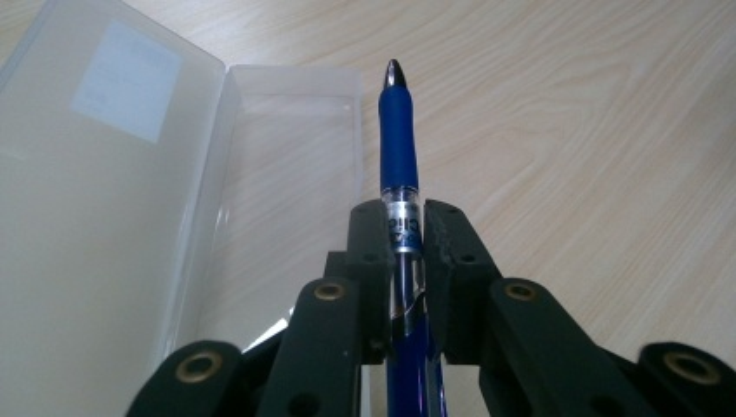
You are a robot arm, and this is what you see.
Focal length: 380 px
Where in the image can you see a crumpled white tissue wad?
This photo doesn't show any crumpled white tissue wad.
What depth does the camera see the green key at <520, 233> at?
There isn't a green key in this view.
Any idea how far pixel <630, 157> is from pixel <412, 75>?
roughly 5.5 inches
